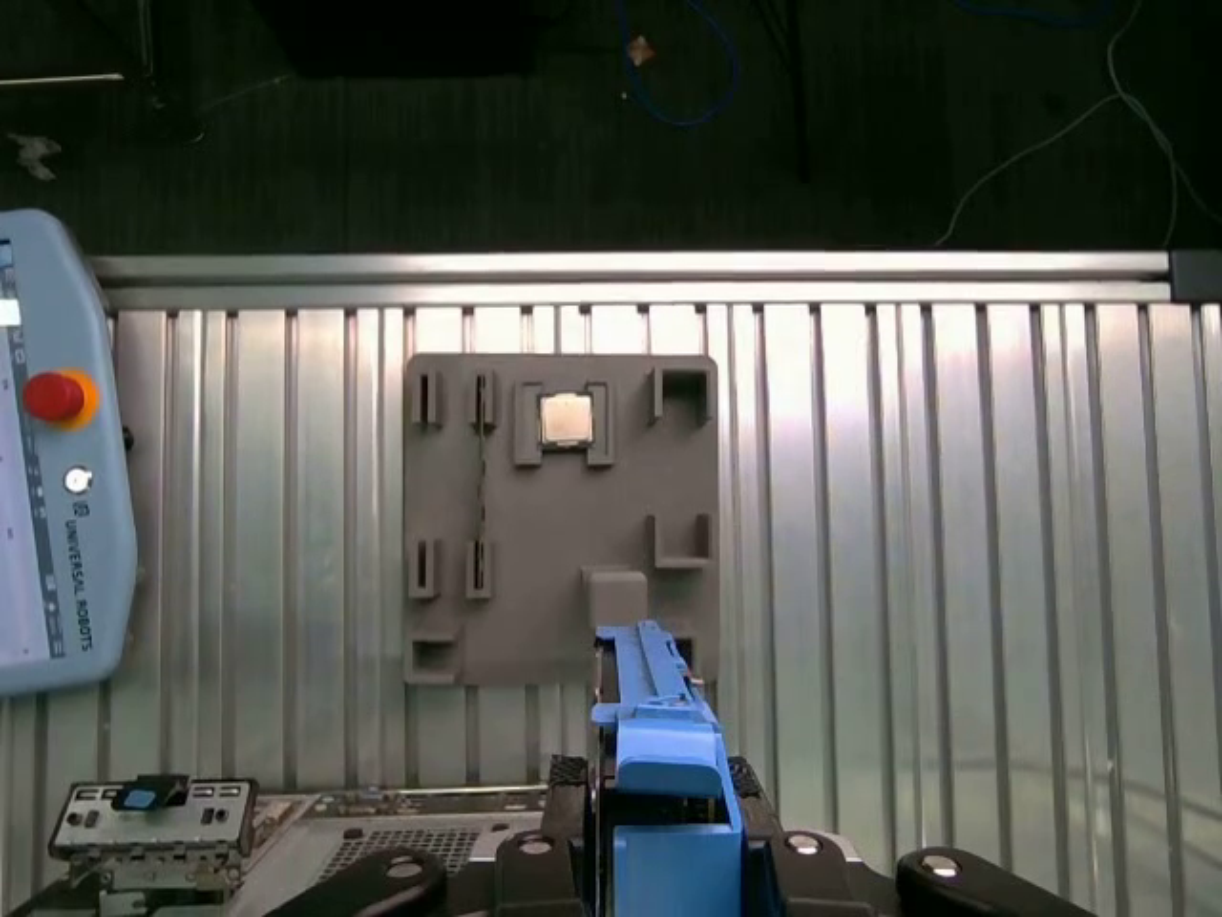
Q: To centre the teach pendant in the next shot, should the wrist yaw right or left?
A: left
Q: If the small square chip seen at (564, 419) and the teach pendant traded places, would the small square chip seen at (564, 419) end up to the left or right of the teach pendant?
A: left
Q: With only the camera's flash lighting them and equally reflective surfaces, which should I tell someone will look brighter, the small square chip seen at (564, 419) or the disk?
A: the disk
